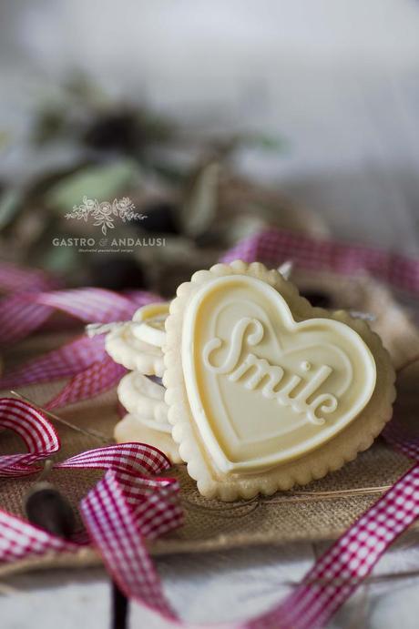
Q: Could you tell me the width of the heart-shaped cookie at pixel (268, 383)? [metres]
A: approximately 0.070 m
